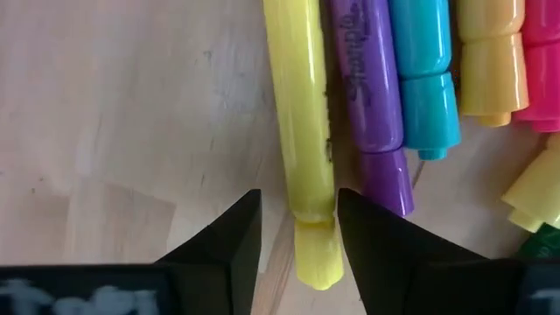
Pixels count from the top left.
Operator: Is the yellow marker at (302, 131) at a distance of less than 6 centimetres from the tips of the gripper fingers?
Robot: yes
